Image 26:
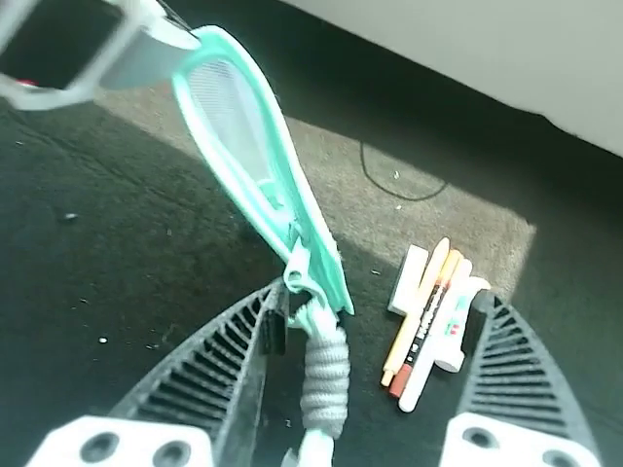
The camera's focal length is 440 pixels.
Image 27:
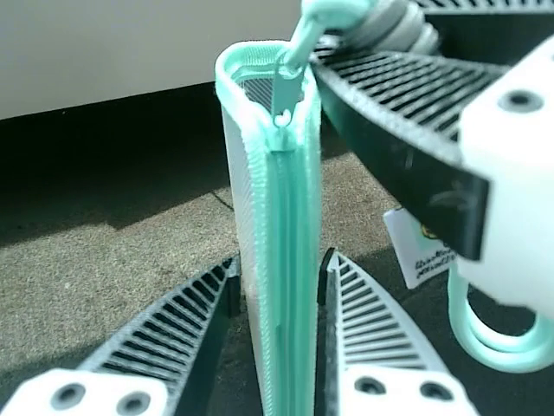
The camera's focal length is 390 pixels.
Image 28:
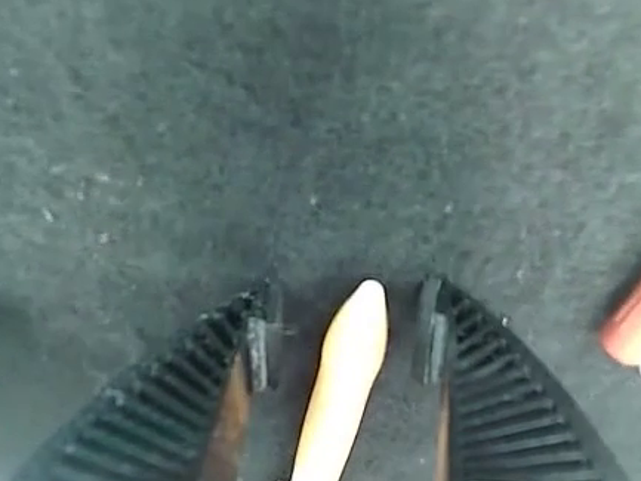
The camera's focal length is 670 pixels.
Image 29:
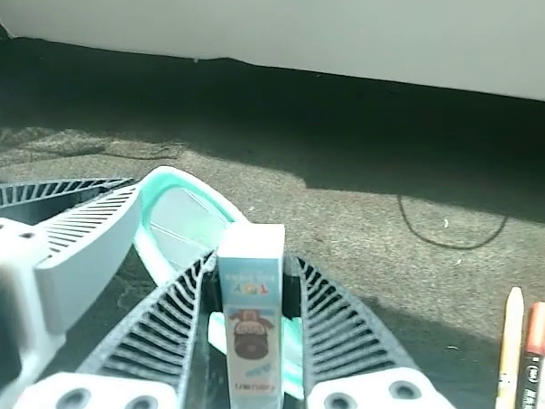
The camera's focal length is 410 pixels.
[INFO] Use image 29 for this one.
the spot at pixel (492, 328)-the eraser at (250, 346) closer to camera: eraser at (250, 346)
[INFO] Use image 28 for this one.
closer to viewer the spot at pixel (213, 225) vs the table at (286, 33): table at (286, 33)
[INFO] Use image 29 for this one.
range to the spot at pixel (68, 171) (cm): 49.3
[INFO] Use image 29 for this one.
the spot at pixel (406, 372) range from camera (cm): 8.1
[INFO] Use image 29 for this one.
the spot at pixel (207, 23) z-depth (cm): 48.1
